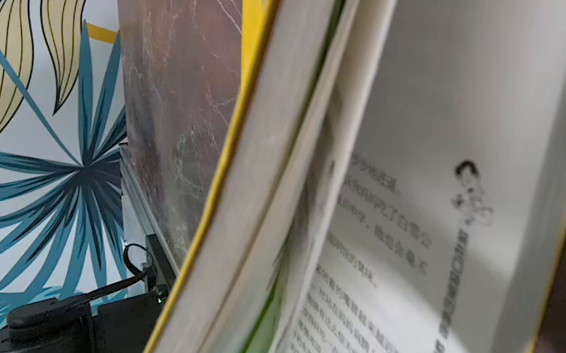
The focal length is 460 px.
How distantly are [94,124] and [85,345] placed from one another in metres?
0.344

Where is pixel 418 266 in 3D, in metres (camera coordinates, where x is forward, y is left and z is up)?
(0.134, -0.040, -0.024)

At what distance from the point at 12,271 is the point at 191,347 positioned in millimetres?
690

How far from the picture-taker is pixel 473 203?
0.371 ft

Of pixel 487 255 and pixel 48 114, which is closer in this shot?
pixel 487 255

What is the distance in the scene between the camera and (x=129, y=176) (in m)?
0.630

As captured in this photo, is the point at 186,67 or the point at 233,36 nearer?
the point at 233,36

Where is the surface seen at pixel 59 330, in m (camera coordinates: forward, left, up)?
(0.363, 0.167, -0.107)

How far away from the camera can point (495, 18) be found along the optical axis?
10.0 cm

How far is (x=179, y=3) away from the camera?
1.042ft

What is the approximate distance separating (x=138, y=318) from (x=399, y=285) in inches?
12.34

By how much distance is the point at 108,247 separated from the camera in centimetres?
73.2

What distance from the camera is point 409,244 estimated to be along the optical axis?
0.449 feet

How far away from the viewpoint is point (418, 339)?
13.9cm

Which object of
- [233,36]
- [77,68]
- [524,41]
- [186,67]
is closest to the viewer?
[524,41]

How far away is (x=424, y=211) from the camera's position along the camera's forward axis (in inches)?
5.08

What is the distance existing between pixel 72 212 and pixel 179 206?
356mm

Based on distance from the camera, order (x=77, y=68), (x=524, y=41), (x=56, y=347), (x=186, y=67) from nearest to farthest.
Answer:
(x=524, y=41), (x=186, y=67), (x=56, y=347), (x=77, y=68)

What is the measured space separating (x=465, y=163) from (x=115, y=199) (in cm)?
66.0

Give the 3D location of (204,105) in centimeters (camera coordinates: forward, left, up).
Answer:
(29.9, 5.0, 4.3)

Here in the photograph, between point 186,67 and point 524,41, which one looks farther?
point 186,67

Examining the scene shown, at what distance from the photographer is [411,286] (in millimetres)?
139

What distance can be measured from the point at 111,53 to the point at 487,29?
0.596 meters
